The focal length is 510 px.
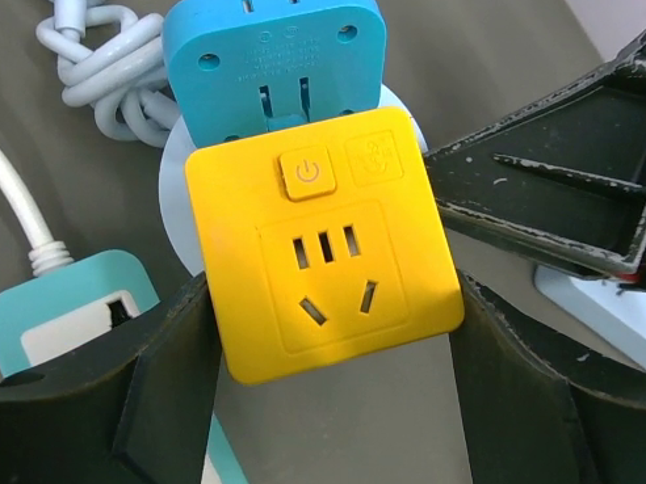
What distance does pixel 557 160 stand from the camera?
164 mm

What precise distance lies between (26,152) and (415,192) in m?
0.155

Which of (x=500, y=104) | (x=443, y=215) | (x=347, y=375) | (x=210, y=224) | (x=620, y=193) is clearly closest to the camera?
(x=210, y=224)

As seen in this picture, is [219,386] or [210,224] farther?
[219,386]

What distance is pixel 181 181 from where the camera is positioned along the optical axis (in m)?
0.183

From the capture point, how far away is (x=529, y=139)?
0.548 feet

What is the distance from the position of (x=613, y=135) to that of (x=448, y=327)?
0.090 meters

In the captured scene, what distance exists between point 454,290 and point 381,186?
0.102ft

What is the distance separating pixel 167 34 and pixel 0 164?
8.2 centimetres

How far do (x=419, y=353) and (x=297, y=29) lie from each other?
6.45 inches

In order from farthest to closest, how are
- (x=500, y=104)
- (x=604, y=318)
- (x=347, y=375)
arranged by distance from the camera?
(x=500, y=104) → (x=604, y=318) → (x=347, y=375)

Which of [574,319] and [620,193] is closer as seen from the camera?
[620,193]

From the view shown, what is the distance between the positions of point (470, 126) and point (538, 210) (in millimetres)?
144

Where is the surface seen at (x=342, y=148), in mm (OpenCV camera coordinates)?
(5, -23, 128)

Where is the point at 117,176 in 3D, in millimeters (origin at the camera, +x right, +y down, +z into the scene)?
(-83, -27, 208)

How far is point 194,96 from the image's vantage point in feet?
0.472

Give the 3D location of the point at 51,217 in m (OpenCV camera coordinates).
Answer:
(-0.102, -0.009, 0.194)

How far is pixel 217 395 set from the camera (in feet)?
0.667

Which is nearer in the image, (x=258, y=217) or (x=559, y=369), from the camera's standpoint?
(x=559, y=369)

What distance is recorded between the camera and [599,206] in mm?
158

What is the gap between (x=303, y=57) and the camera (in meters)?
0.143

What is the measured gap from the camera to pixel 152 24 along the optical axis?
0.186 meters

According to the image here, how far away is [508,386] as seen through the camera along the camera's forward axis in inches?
3.64
